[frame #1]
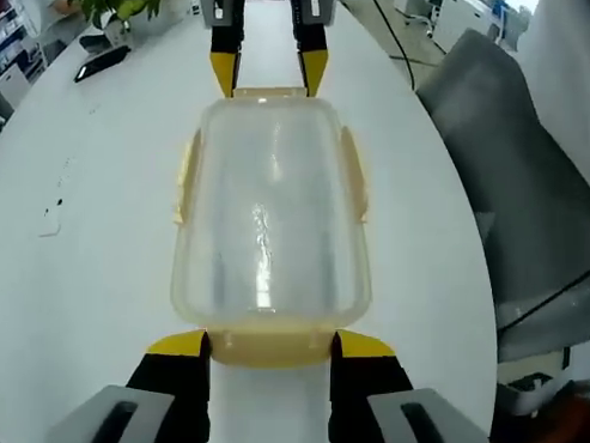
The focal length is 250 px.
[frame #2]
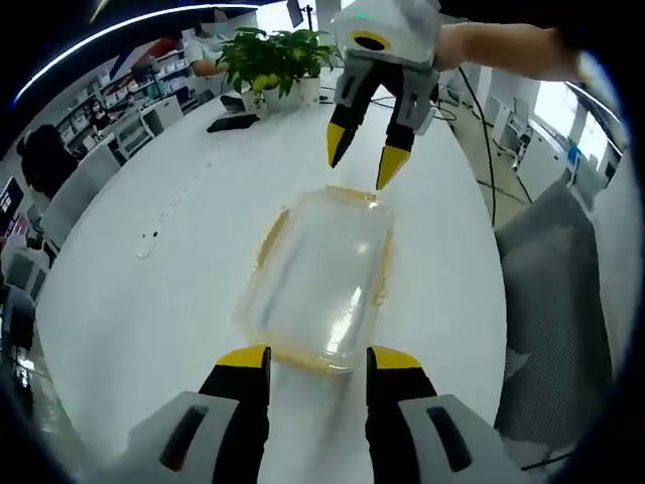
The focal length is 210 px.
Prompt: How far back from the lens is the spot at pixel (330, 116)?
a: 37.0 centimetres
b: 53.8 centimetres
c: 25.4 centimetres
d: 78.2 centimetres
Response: b

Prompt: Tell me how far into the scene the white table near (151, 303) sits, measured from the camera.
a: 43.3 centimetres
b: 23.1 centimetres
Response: b

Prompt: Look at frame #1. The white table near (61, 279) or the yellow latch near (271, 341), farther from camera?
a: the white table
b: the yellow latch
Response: a

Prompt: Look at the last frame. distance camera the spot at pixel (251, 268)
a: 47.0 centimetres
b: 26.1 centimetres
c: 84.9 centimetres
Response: b

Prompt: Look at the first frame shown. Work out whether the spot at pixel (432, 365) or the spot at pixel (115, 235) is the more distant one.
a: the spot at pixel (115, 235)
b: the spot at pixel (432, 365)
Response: a

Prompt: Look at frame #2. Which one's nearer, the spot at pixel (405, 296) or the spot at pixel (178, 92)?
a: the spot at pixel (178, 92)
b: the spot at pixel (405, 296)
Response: b

